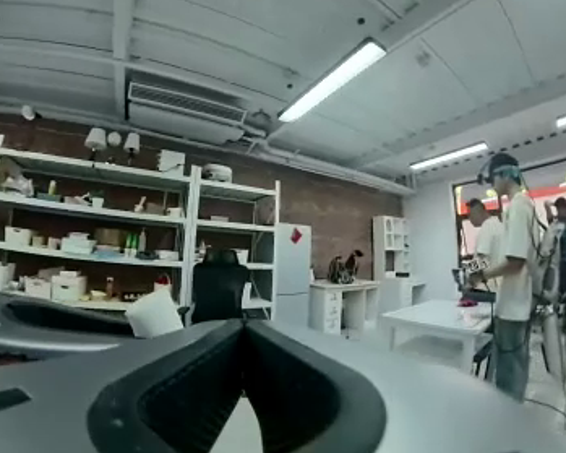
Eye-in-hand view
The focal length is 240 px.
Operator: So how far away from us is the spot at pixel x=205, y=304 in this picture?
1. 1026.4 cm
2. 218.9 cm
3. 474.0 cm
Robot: 2. 218.9 cm
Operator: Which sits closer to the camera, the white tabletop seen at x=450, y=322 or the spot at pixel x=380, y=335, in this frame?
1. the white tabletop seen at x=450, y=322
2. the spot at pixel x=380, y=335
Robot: 1. the white tabletop seen at x=450, y=322
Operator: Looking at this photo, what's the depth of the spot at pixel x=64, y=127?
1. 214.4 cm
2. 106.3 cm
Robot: 1. 214.4 cm
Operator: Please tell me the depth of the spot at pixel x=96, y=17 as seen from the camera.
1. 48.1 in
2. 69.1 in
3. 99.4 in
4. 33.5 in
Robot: 1. 48.1 in
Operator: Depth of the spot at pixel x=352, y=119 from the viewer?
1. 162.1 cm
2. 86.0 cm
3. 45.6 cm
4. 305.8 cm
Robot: 4. 305.8 cm
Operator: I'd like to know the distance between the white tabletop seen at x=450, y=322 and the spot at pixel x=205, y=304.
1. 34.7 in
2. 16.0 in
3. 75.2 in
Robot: 3. 75.2 in
